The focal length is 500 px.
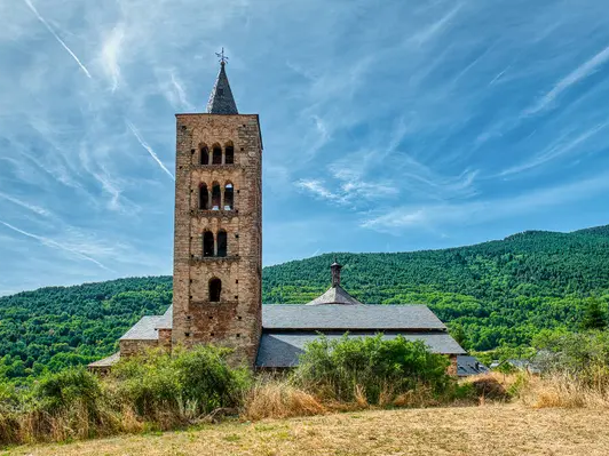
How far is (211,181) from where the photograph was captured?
22.6 m

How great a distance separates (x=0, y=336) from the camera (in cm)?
4582

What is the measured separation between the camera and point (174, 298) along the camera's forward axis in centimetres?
2155

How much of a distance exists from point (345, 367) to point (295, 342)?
38.0 ft

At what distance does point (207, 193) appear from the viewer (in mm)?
22656

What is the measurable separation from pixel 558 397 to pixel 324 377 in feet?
16.9

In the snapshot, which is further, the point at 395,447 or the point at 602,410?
the point at 602,410

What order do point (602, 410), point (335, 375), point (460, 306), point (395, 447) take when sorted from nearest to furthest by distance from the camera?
1. point (395, 447)
2. point (602, 410)
3. point (335, 375)
4. point (460, 306)

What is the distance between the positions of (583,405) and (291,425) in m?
5.81

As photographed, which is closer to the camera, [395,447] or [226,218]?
[395,447]

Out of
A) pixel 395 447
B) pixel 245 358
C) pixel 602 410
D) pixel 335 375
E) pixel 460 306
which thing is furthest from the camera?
pixel 460 306

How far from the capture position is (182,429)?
954cm

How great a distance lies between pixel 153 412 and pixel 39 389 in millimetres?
2370

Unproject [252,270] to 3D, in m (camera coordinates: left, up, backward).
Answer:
(2.28, -1.85, -21.72)

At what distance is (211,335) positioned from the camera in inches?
840

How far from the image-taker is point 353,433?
801 centimetres

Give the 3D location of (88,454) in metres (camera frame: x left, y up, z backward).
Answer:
(3.32, -3.48, -7.65)

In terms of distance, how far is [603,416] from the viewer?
28.3 feet

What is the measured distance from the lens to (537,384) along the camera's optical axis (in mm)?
11494

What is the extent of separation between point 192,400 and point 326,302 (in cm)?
2403

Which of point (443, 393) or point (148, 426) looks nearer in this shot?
point (148, 426)

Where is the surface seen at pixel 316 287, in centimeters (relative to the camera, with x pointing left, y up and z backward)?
(-193, -958, -7986)

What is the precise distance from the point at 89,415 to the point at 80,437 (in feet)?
2.08
